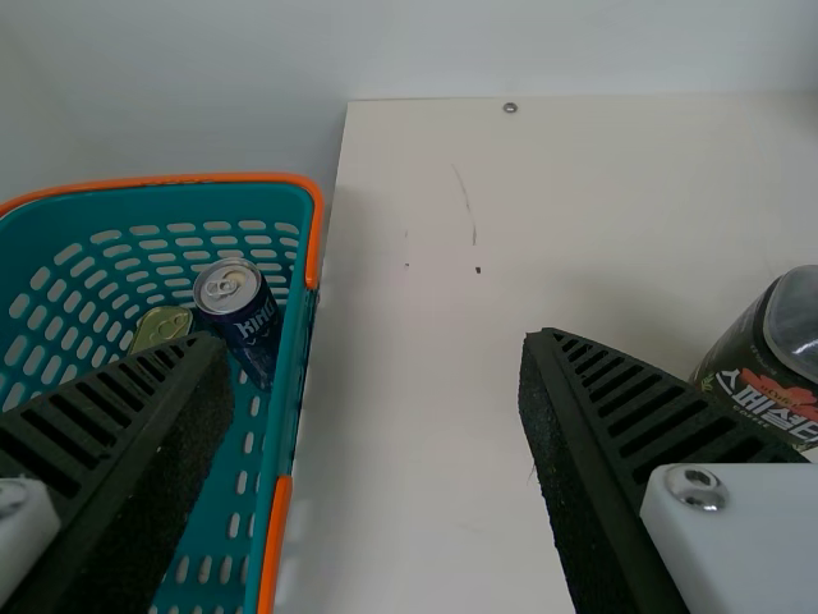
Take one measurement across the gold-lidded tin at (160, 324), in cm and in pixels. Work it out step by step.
Actual span ≈ 6.1 cm
Endpoints: (134, 333), (191, 314)
Span in pixels = √((191 - 134)² + (333 - 314)²) = 60 px
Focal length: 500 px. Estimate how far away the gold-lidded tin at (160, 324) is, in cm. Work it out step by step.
Distance = focal length · actual span / span in pixels = 500 · 6.1 / 60 = 50.8 cm
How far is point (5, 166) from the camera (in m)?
0.49
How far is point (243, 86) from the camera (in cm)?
52.2
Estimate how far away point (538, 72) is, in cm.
49.9
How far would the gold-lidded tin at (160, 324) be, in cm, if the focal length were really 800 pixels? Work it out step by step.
Distance = focal length · actual span / span in pixels = 800 · 6.1 / 60 = 81.3 cm
